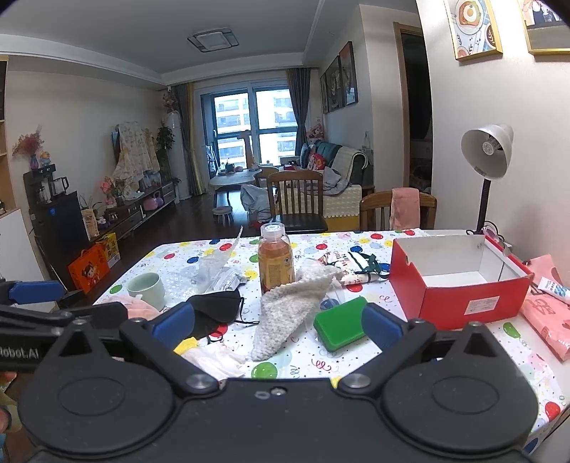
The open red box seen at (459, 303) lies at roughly 0.37 m from the camera.
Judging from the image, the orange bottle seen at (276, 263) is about 0.11 m long.
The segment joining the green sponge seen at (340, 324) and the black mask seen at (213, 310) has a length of 0.25 m.
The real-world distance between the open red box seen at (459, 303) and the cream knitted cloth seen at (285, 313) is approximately 0.31 m.
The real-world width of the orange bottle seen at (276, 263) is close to 0.06 m.
